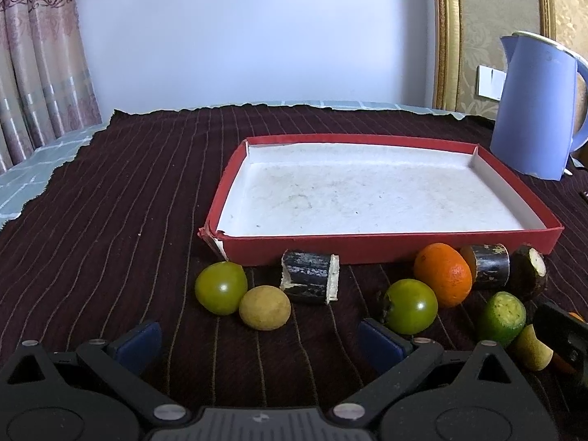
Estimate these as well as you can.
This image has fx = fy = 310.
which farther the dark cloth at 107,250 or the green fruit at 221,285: dark cloth
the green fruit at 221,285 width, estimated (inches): 1.2
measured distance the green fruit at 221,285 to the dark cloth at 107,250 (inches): 5.4
